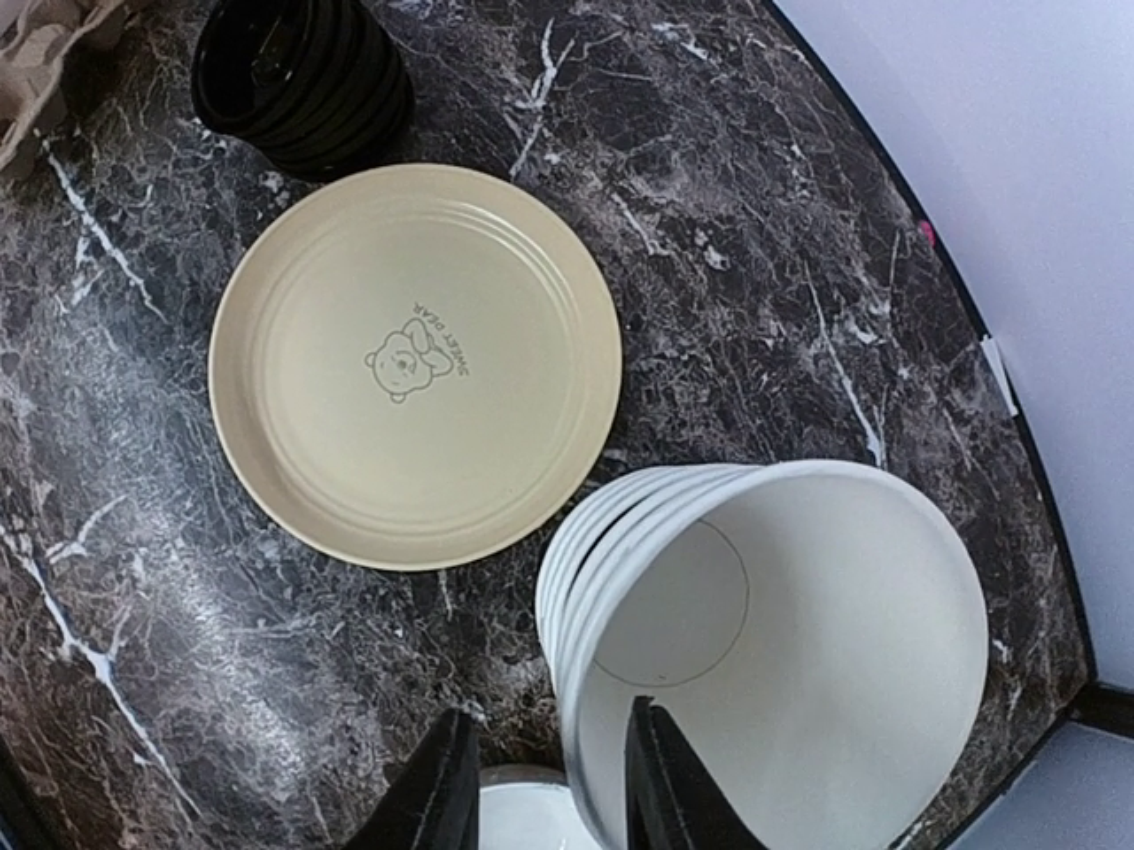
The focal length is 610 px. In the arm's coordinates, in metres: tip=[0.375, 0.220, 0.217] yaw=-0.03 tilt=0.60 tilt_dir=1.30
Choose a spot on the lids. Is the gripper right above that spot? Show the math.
Lids: pixel (303, 73)
Spot straight below the gripper: (487, 585)
Gap right in the image: about -0.087 m
Gap up in the image: about 0.213 m
Image right, in the arm's axes = (cos(yaw), sin(yaw)) = (cos(-0.03), sin(-0.03)) = (1.000, -0.030)
Image up, in the arm's axes = (-sin(yaw), cos(yaw)) = (0.030, 1.000)
Move = gap right * image right + gap up * image up = -0.087 * (1.000, -0.030) + 0.213 * (0.030, 1.000) = (-0.081, 0.216) m
New position = tip + move = (0.375, 0.220) + (-0.081, 0.216) = (0.294, 0.436) m
Distance to move = sqrt((-0.081)^2 + 0.216^2) = 0.231 m
Lined up (within 0.02 m)? 0.231 >= 0.02, so no
